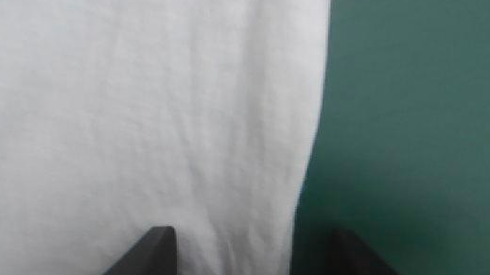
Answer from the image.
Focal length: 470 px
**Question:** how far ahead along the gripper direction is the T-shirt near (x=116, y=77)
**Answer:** roughly 0.7 centimeters

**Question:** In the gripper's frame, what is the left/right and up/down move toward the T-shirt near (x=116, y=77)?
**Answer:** 3.3 centimeters to the left; 4.7 centimeters up

